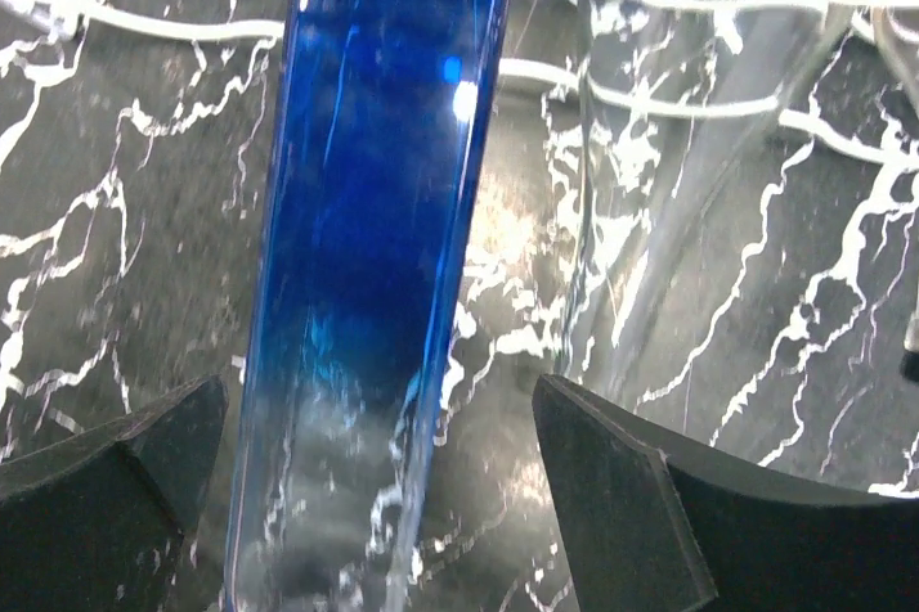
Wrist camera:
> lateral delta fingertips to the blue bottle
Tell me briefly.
For the blue bottle: 0.2 centimetres to the right.
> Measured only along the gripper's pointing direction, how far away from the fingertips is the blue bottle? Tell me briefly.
8.0 centimetres forward.
